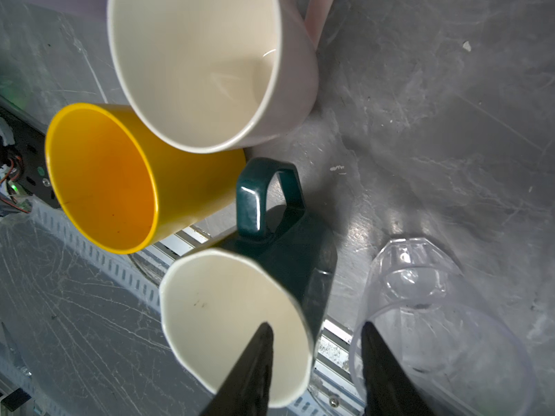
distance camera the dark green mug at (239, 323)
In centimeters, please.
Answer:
15.4
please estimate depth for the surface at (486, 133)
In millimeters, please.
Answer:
140
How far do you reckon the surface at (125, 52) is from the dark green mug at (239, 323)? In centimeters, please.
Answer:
14.6
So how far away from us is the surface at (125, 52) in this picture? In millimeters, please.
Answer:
112
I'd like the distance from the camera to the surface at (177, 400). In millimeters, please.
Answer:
355
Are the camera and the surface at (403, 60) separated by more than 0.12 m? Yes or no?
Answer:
yes
